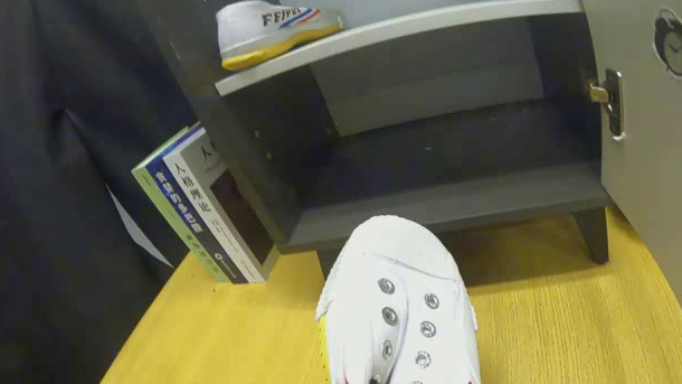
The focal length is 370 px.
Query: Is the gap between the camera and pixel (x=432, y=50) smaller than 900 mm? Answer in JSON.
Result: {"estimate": true}
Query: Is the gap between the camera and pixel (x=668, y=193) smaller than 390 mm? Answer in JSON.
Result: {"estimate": true}
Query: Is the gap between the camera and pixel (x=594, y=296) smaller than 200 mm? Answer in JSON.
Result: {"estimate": false}
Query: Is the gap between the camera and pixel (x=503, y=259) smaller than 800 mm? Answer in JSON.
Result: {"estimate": true}
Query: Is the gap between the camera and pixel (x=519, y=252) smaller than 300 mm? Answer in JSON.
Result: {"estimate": false}
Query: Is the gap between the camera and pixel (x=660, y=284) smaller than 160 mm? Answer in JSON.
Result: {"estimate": false}
